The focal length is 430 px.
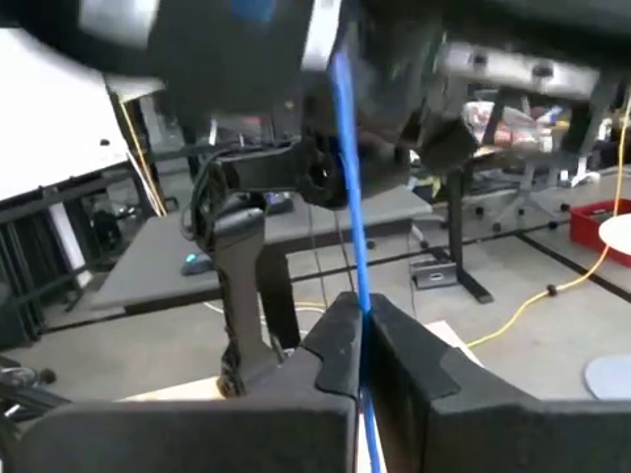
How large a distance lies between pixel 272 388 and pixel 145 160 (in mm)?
3193

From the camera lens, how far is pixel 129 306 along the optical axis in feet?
3.03

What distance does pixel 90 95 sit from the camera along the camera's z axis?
270.5 cm

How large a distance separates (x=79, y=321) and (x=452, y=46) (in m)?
3.08

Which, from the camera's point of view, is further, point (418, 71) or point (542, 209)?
point (542, 209)

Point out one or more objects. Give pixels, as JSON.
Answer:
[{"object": "cord", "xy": [362, 284]}]

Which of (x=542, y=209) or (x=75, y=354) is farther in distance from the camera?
(x=542, y=209)

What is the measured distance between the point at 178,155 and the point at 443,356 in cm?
346.7

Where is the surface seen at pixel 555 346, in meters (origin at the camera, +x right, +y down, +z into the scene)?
(1.091, 0.499, 1.895)

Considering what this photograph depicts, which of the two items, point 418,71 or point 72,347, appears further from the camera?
point 72,347

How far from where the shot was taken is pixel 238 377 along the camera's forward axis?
61.7cm

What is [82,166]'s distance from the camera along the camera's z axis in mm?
2685

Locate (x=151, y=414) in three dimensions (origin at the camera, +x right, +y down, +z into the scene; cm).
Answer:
(-1.4, 1.5, 3.5)

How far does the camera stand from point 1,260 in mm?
2364

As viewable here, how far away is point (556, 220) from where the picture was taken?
3.05 metres

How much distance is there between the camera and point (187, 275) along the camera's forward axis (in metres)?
0.98

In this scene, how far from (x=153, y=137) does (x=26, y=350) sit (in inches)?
65.78

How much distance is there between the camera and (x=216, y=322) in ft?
8.10
